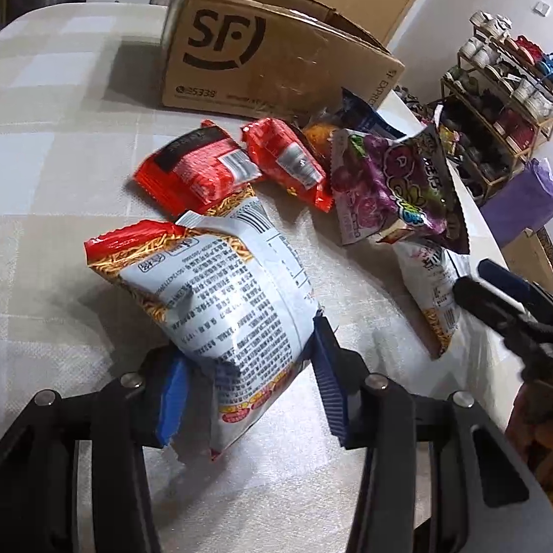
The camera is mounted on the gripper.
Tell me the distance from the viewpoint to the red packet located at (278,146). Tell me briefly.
Roughly 19.7 cm.
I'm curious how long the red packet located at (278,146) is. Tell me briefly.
Around 8.2 cm, longest side.
